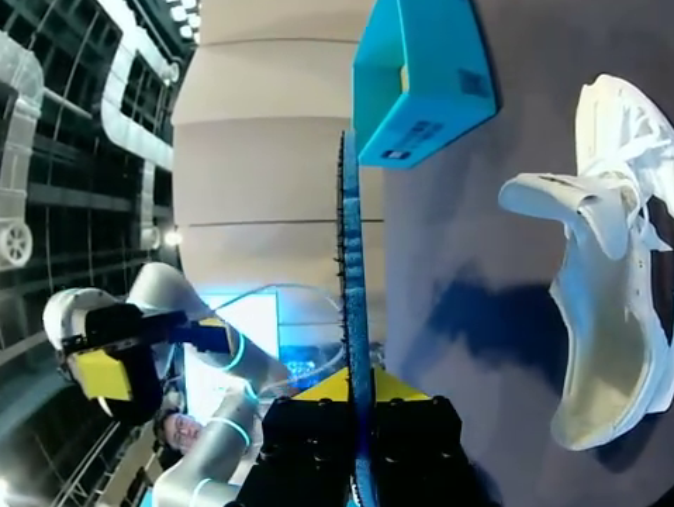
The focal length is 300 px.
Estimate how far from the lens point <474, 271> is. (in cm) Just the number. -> 43.7
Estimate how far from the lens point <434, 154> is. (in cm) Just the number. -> 55.9
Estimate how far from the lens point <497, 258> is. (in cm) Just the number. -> 37.8
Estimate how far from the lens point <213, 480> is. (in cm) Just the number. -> 35.3
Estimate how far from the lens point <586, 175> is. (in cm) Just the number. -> 13.9
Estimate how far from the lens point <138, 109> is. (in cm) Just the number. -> 475.9
